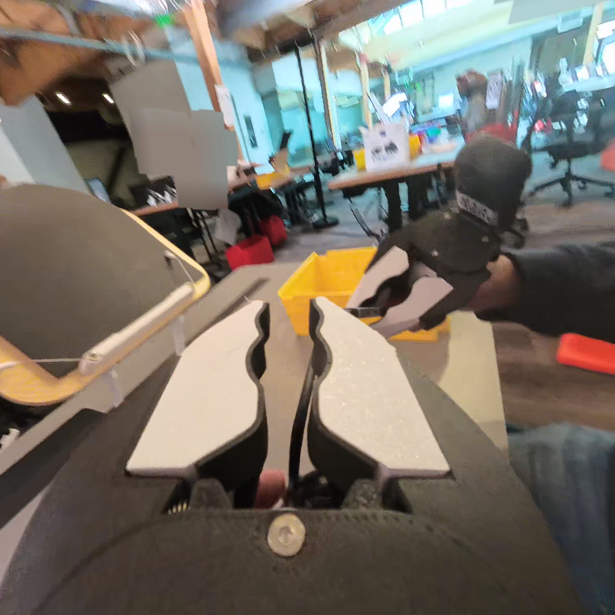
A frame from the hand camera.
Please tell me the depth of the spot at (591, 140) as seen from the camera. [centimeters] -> about 276.2cm
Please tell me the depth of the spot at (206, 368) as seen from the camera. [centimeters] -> about 8.6cm
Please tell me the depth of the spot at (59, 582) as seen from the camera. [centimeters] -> about 4.2cm
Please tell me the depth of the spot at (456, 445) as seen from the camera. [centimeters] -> about 6.8cm
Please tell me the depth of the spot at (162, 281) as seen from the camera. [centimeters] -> about 48.1cm
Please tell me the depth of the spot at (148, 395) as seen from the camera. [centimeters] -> about 7.6cm
